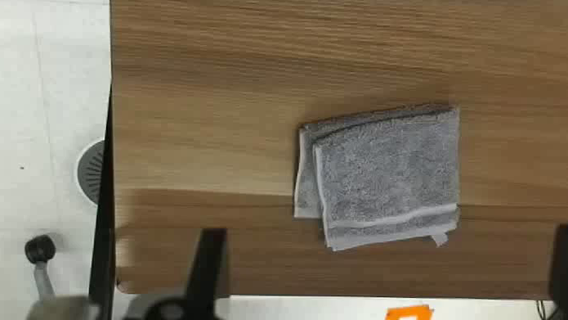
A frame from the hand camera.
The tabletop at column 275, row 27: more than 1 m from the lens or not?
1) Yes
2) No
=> 2)
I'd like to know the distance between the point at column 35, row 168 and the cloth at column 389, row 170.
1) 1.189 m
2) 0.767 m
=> 1)
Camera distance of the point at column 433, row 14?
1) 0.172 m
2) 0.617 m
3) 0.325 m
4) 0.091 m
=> 2)
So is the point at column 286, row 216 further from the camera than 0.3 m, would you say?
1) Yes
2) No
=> 1)
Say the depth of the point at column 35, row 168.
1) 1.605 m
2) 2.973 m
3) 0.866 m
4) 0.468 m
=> 1)
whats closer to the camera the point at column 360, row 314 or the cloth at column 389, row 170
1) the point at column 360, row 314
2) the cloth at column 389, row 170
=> 2)
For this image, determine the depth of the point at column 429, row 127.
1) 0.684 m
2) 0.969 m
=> 1)
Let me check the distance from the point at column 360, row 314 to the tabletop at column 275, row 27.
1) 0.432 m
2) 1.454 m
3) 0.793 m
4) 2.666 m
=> 2)
